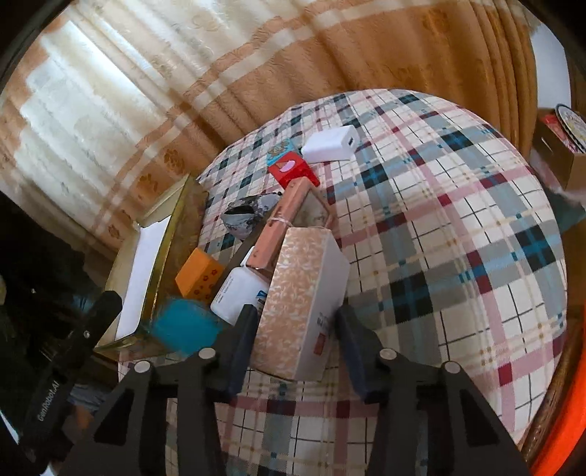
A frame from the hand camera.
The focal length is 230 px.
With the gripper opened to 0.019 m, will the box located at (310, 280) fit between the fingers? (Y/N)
N.
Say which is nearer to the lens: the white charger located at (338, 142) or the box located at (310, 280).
box
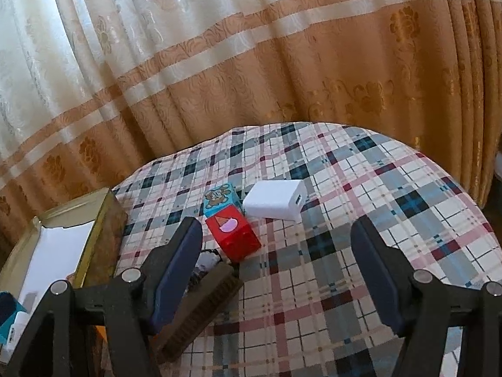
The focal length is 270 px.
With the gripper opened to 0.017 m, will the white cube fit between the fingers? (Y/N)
N.
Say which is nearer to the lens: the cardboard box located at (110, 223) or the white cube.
white cube
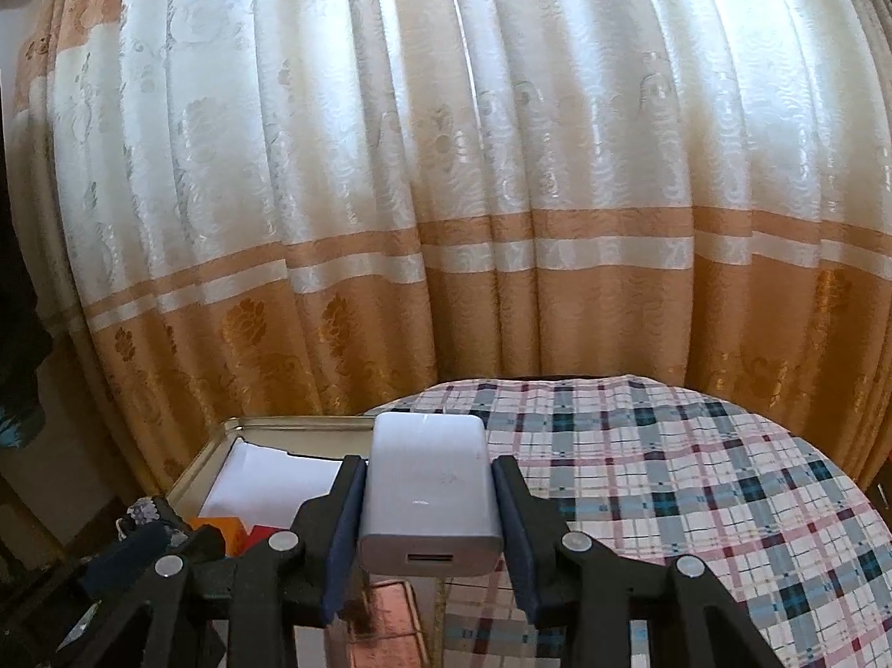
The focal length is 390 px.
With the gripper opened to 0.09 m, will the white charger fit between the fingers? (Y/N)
Y.
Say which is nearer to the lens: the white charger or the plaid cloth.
white charger
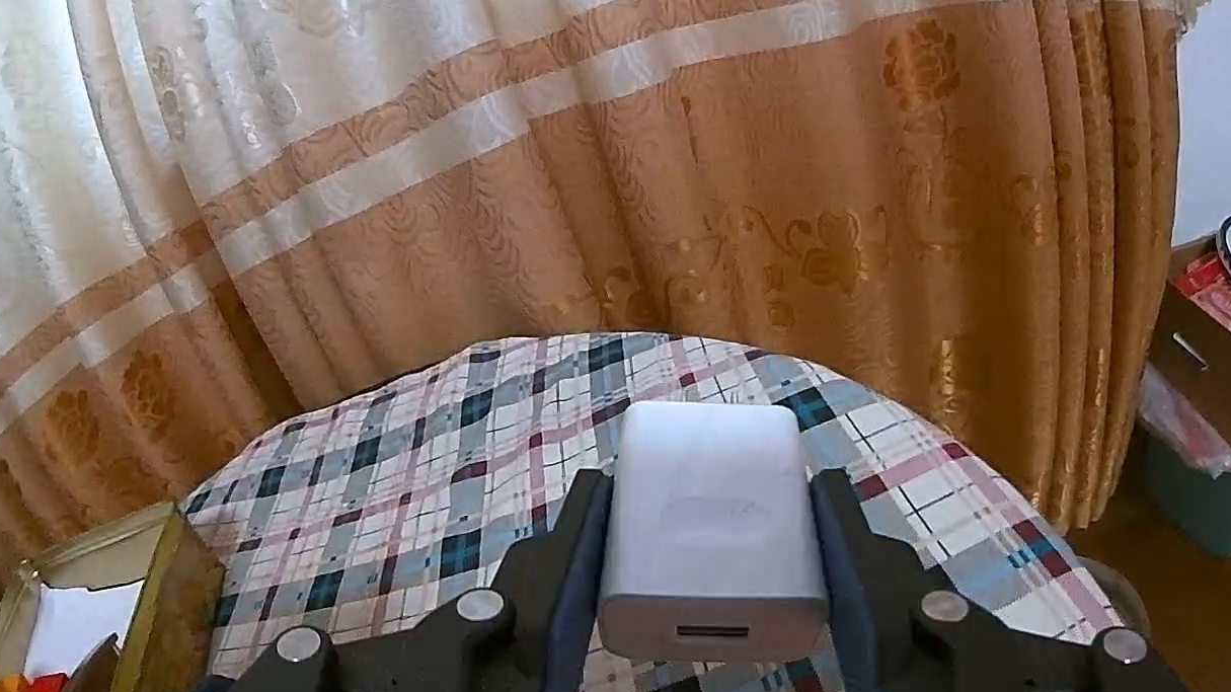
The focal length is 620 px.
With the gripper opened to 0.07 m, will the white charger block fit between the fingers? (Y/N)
Y.
